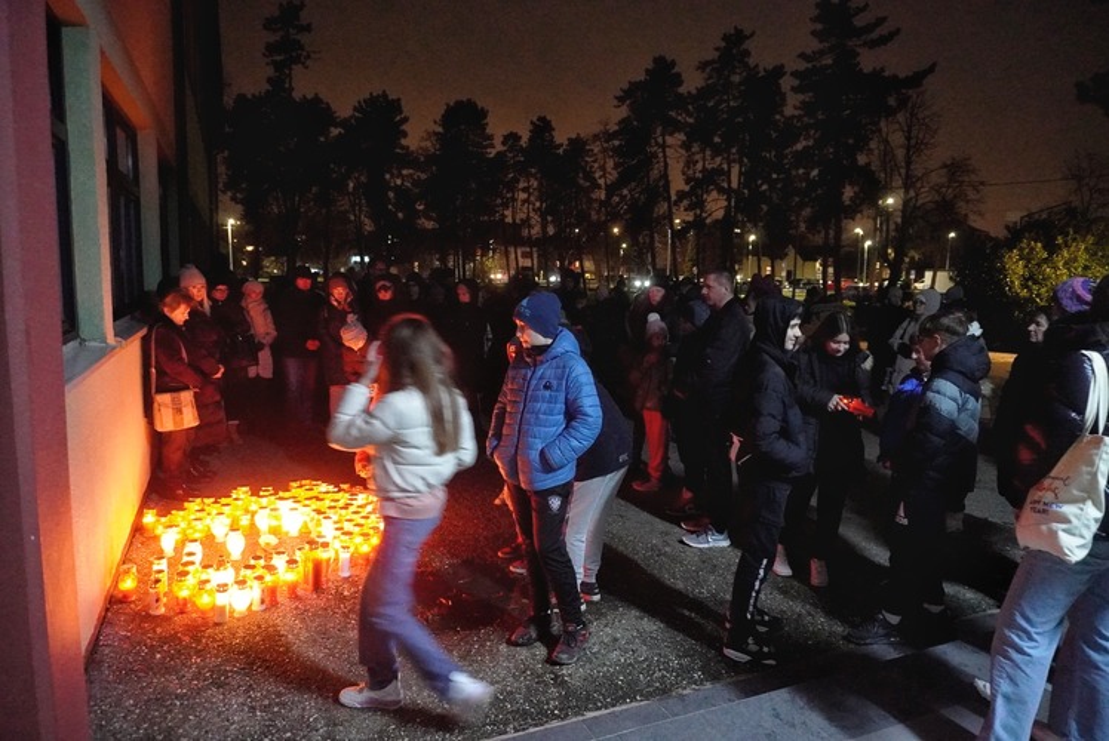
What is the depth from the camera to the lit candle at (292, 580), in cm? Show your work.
Edges: (293, 557), (289, 597)
True size parallel to the image plane ≈ 26.0 cm
Size in pixels = √((293 − 289)² + (597 − 557)²) = 40 px
Focal length ≈ 770 px
Depth = focal length × true size ÷ size in pixels = 770 × 26.0 ÷ 40 = 500.5 cm
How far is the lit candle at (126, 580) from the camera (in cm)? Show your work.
Edges: (131, 563), (124, 601)
True size parallel to the image plane ≈ 23.9 cm
Size in pixels = √((131 − 124)² + (601 − 563)²) = 39 px
Depth = focal length × true size ÷ size in pixels = 770 × 23.9 ÷ 39 = 471.9 cm
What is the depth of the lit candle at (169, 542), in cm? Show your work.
Edges: (169, 527), (169, 557)
True size parallel to the image plane ≈ 20.7 cm
Size in pixels = 557 − 527 = 30 px
Depth = focal length × true size ÷ size in pixels = 770 × 20.7 ÷ 30 = 531.3 cm
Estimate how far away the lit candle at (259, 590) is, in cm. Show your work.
Edges: (258, 573), (258, 611)
True size parallel to the image plane ≈ 22.7 cm
Size in pixels = 611 − 573 = 38 px
Depth = focal length × true size ÷ size in pixels = 770 × 22.7 ÷ 38 = 460.0 cm
